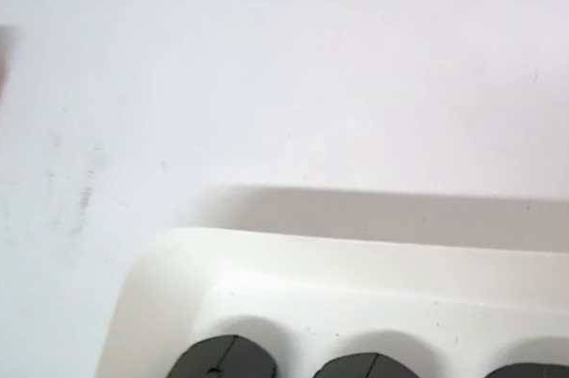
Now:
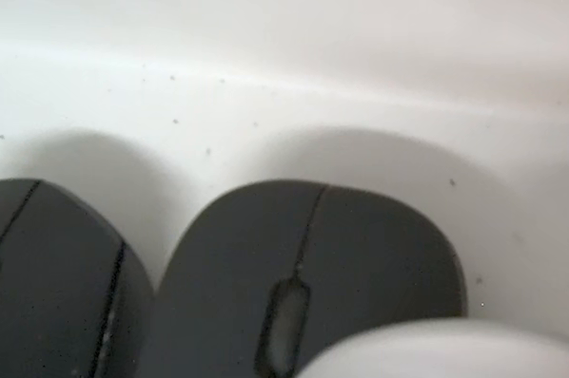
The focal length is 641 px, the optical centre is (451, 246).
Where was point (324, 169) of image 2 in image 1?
[520, 347]
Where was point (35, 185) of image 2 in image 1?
[377, 356]
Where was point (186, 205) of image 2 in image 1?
[448, 366]
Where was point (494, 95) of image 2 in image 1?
out of view
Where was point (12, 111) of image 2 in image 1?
[344, 321]
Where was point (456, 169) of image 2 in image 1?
out of view
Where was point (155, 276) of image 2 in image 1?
out of view
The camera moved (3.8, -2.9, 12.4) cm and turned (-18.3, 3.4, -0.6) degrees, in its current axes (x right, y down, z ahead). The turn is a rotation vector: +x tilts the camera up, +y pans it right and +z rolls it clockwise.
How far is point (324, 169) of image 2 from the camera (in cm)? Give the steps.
Match in image 1: (520, 347)
Lens distortion: small, but non-square pixels can throw off triangulation
Depth by eye ~ 12.8 cm
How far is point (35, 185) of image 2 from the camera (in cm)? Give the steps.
Match in image 1: (377, 356)
Lens distortion: small, but non-square pixels can throw off triangulation
Depth by eye ~ 12.1 cm
